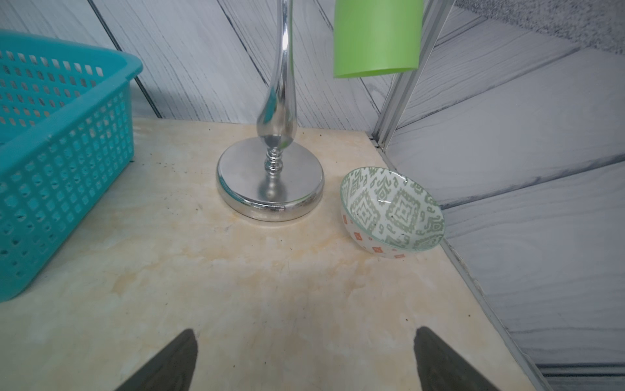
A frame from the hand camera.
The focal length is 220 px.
closer to camera (the spot at pixel (380,272) vs the spot at pixel (489,29)) = the spot at pixel (380,272)
real distance the spot at pixel (80,255) to the spot at pixel (72,193) = 2.0 inches
the spot at pixel (463,275) vs the spot at pixel (72,193) depth delta = 2.7 inches
estimated 3D distance, the spot at pixel (380,272) to the spot at pixel (320,131) = 10.3 inches
the spot at pixel (320,131) rearward offset from the spot at pixel (80,255) = 8.2 inches
the spot at pixel (544,17) camera depth = 9.5 inches
